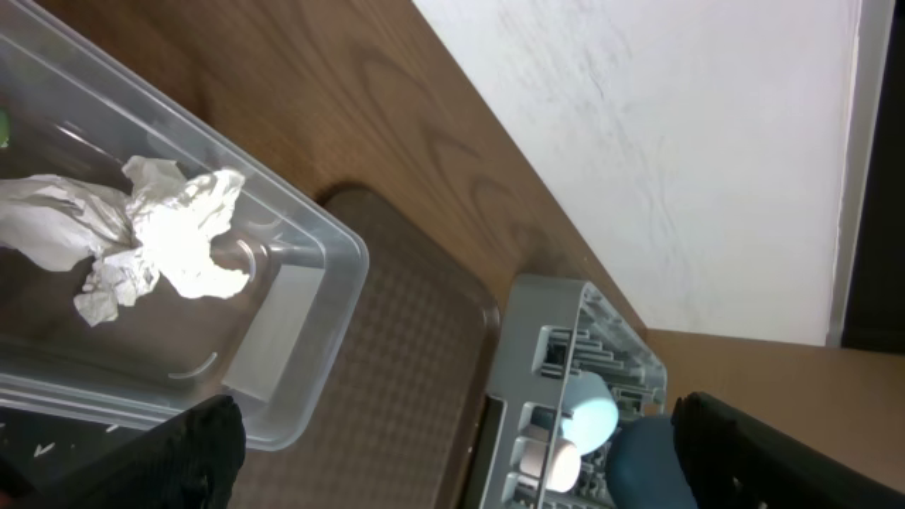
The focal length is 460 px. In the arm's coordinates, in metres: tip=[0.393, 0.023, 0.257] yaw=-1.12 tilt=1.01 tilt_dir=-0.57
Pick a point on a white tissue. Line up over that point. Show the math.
White tissue: pixel (71, 219)
Where the gripper would land: (71, 312)
Error right in the picture ≈ -0.010 m
Error up in the picture ≈ 0.050 m
Picture right, in the arm's axes = (cos(yaw), sin(yaw)) = (cos(-1.12), sin(-1.12)) = (0.436, -0.900)
Picture up, in the arm's axes = (-sin(yaw), cos(yaw)) = (0.900, 0.436)
Move = error right · picture right + error up · picture up = -0.010 · (0.436, -0.900) + 0.050 · (0.900, 0.436) = (0.041, 0.031) m
New position = tip + move = (0.393, 0.023) + (0.041, 0.031) = (0.434, 0.054) m
Distance to move = √(0.041² + 0.031²) = 0.051 m
Lined up to begin with (within 0.02 m)? 0.051 ≥ 0.02, so no
